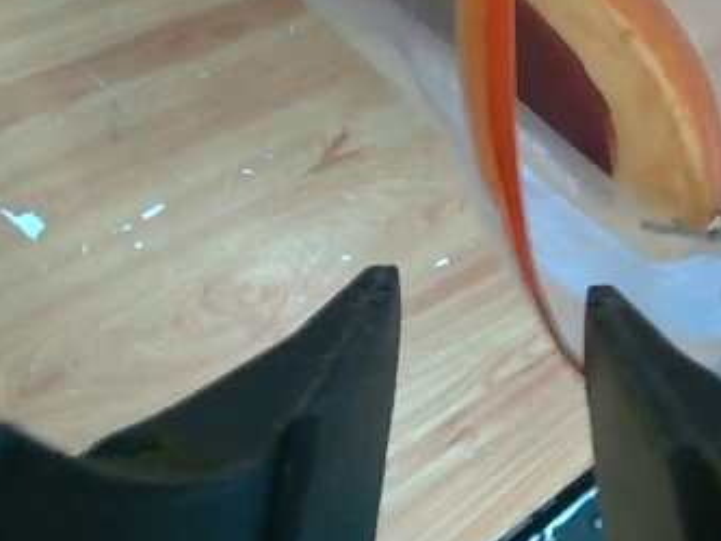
farther from camera: the spot at (x=315, y=35) or the spot at (x=332, y=368)?
Answer: spot at (x=315, y=35)
what is distance of the spot at (x=185, y=394) to the camera
Give it in metres. Round it.
Answer: 0.34
Guess how far the spot at (x=271, y=24) is from the lens. Give it in metres. Round it.
Answer: 0.33
How far is the spot at (x=89, y=368) from where the picture was taken? Give it in metres. Round it.
Answer: 0.33
From where this photo was taken, how far away is the spot at (x=44, y=89)? Give it in metres. Round it.
Answer: 0.31
Give me the range from the camera to the spot at (x=226, y=96). Give it in metres. Round it.
Answer: 0.33
Please give distance of the spot at (x=89, y=368) from the spot at (x=44, y=89). Give it in metres. Round it.
Answer: 0.10
